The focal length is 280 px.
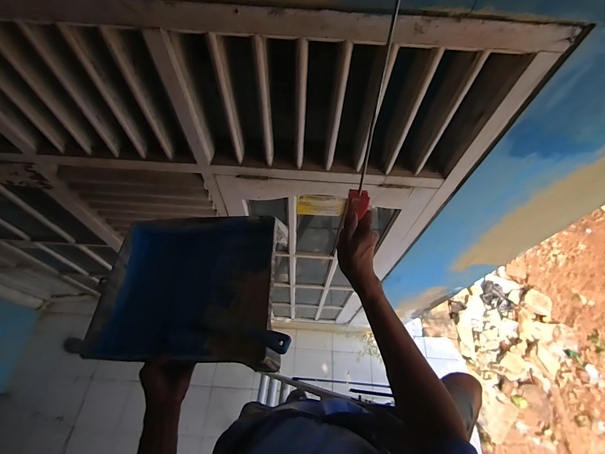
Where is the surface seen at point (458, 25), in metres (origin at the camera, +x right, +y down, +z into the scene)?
(0.244, -0.315, 0.436)

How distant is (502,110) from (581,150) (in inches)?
9.53

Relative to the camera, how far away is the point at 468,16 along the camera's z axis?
42.5 centimetres

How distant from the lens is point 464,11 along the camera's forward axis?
41.7 centimetres

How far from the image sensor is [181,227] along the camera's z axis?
66.1 cm

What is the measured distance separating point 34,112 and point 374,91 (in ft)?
2.510

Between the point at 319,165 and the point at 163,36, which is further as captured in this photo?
the point at 319,165

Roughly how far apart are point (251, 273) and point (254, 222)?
4.54 inches

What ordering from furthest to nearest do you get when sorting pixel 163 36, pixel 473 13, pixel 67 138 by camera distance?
pixel 67 138 → pixel 163 36 → pixel 473 13

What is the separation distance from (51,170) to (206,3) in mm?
693

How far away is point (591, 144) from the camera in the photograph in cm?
60.5

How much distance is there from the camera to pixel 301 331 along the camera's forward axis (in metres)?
2.477

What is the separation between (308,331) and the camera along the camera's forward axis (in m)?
2.481

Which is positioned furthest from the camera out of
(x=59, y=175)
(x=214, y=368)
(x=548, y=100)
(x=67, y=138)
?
(x=214, y=368)

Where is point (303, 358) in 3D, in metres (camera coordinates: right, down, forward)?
(0.005, 1.148, 2.428)

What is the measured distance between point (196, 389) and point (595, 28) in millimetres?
2806

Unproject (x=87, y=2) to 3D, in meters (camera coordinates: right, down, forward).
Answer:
(-0.341, -0.356, 0.442)

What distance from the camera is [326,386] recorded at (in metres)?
2.329

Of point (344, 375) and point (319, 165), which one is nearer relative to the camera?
point (319, 165)

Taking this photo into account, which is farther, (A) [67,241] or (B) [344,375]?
(B) [344,375]

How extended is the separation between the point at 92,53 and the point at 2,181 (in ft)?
2.161

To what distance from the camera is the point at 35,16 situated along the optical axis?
18.40 inches

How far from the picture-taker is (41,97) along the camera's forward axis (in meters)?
0.591
